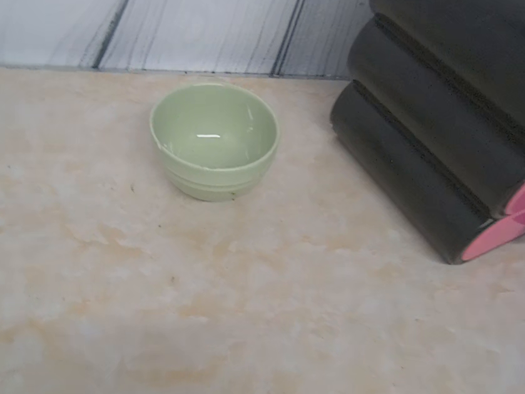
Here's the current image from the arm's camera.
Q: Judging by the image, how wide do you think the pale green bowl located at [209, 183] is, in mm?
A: 108mm
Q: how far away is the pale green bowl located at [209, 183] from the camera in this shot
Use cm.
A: 35.4cm
